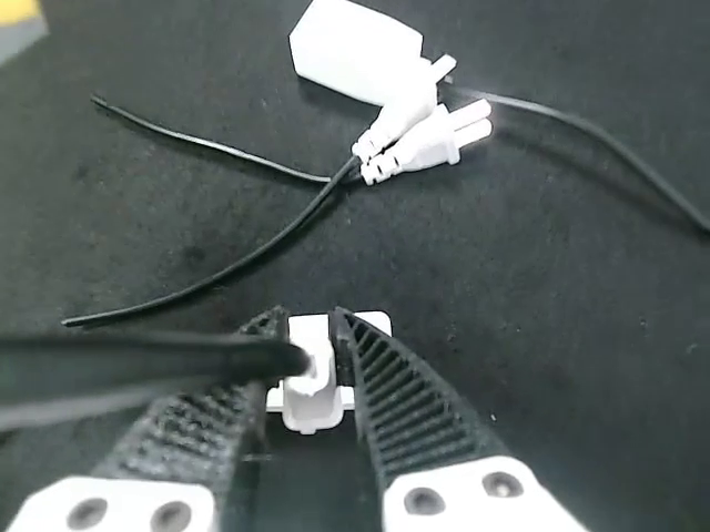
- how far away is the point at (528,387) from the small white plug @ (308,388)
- 9.0 centimetres
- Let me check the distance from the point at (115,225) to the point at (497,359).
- 15.7 centimetres
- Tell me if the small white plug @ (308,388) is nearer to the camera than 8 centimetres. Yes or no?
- no
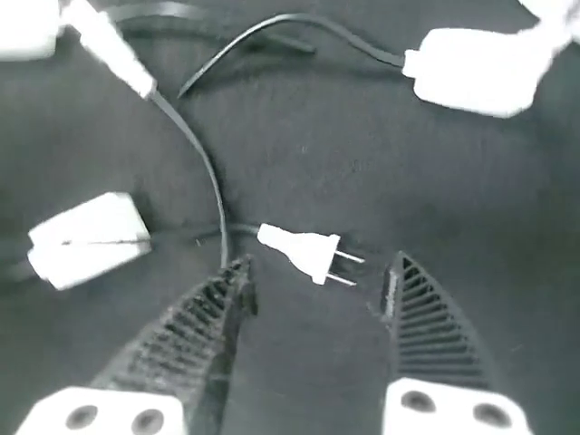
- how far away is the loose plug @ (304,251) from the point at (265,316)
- 4.0 centimetres
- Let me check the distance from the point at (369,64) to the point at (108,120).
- 13.8 centimetres
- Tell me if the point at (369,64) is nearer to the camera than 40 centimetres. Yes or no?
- yes
